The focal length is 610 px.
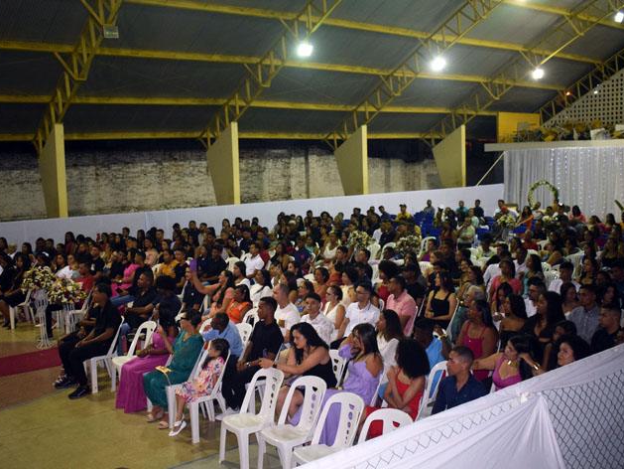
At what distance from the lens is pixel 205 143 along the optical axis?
19.4 metres

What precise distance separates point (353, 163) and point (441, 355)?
52.9 feet

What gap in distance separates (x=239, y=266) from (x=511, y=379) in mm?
4632

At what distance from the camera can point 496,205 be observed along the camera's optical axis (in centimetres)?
2195

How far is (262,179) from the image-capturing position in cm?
2134

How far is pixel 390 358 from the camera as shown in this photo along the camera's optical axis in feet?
16.8

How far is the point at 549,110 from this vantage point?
25.7 meters

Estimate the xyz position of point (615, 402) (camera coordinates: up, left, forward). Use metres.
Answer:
(-0.80, -1.44, 2.94)

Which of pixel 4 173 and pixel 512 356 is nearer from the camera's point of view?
pixel 512 356

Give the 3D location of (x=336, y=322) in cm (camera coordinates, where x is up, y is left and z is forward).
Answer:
(-90, -25, 630)

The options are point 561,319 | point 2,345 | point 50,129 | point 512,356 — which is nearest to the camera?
point 512,356

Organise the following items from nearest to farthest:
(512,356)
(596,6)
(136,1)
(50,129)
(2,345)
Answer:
(512,356)
(2,345)
(136,1)
(50,129)
(596,6)

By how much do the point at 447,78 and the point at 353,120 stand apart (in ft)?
11.0

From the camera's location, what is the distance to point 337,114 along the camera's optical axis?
2059 cm

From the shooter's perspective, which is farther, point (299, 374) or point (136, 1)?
point (136, 1)

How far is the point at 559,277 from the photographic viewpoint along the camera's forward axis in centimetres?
768

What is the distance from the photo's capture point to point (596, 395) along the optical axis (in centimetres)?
283

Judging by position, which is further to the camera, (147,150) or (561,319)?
(147,150)

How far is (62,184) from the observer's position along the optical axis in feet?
49.7

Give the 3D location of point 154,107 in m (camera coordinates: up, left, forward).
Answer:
(3.44, 4.29, 16.67)

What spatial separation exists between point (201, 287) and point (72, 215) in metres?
11.5

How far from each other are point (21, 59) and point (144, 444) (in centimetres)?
1078

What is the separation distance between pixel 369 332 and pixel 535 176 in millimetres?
16344
